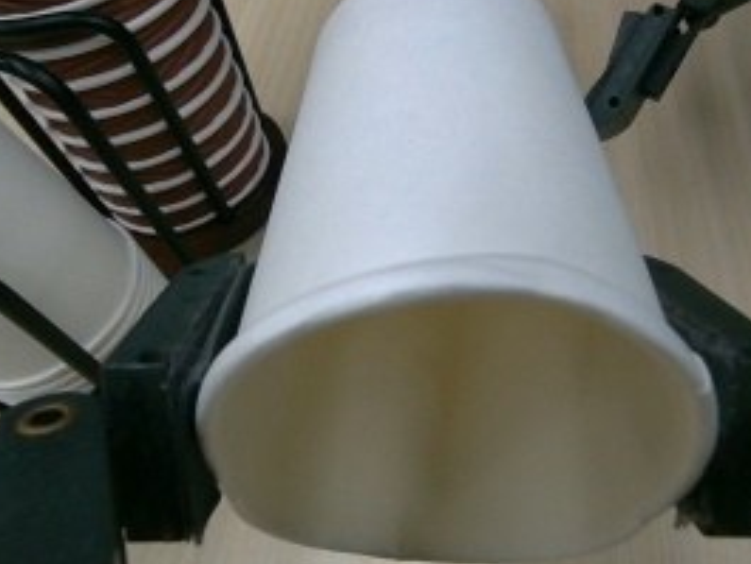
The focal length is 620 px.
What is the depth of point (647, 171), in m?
0.282
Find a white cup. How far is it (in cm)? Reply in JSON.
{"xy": [488, 267], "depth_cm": 5.7}
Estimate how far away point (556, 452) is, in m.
0.073
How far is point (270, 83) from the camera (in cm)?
37.1
